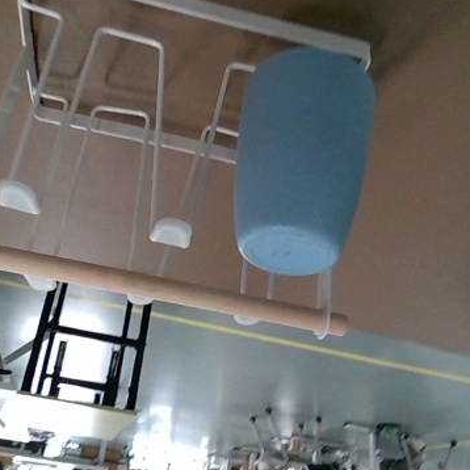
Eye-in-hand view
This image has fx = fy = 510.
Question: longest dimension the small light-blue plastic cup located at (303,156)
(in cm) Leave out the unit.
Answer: 12.3

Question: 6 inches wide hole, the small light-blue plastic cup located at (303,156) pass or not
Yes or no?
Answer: Yes

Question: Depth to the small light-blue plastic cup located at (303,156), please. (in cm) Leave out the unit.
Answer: 25.1

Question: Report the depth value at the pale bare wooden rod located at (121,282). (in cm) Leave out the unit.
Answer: 29.1

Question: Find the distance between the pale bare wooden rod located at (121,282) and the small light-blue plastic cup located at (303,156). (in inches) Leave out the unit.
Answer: 4.8

